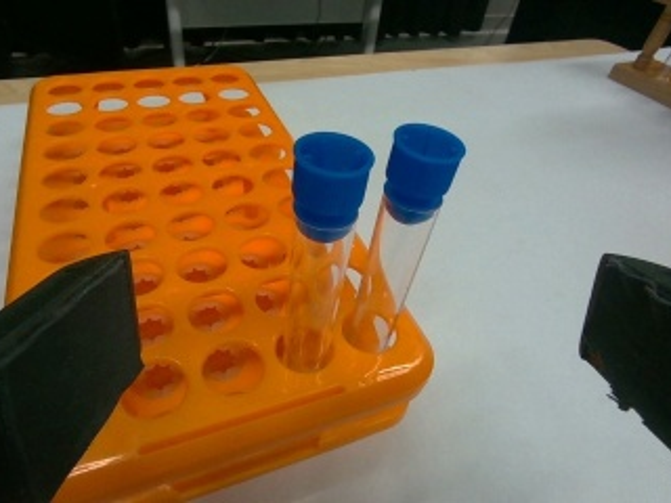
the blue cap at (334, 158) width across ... 14 mm
